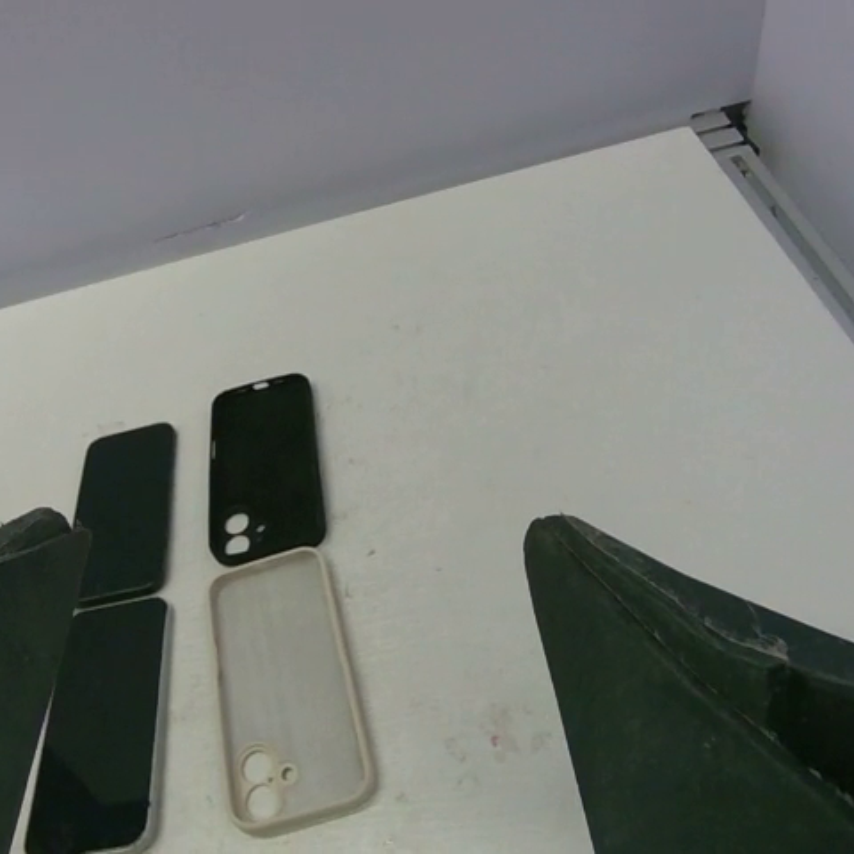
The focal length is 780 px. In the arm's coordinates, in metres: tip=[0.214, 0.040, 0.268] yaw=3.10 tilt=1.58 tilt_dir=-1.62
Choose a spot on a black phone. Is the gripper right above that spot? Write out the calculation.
Black phone: at (123, 502)
Spot straight below the gripper: (473, 843)
Error right in the image ≈ -0.214 m
Error up in the image ≈ 0.229 m
Image right, in the arm's axes = (cos(yaw), sin(yaw)) = (cos(3.10), sin(3.10)) = (-0.999, 0.042)
Image up, in the arm's axes = (-sin(yaw), cos(yaw)) = (-0.042, -0.999)
Move = error right * image right + error up * image up = -0.214 * (-0.999, 0.042) + 0.229 * (-0.042, -0.999) = (0.204, -0.238) m
Target = tip + move = (0.214, 0.040) + (0.204, -0.238) = (0.418, -0.198) m
Distance to move = sqrt(0.204^2 + (-0.238)^2) = 0.313 m
Lined up (within 0.02 m)? 0.313 >= 0.02, so no
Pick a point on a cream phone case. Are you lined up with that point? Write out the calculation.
Cream phone case: at (301, 778)
Spot straight below the gripper: (473, 843)
Error right in the image ≈ -0.083 m
Error up in the image ≈ 0.036 m
Image right, in the arm's axes = (cos(yaw), sin(yaw)) = (cos(3.10), sin(3.10)) = (-0.999, 0.042)
Image up, in the arm's axes = (-sin(yaw), cos(yaw)) = (-0.042, -0.999)
Move = error right * image right + error up * image up = -0.083 * (-0.999, 0.042) + 0.036 * (-0.042, -0.999) = (0.081, -0.039) m
Target = tip + move = (0.214, 0.040) + (0.081, -0.039) = (0.295, 0.001) m
Distance to move = sqrt(0.081^2 + (-0.039)^2) = 0.090 m
Lined up (within 0.02 m)? 0.090 >= 0.02, so no
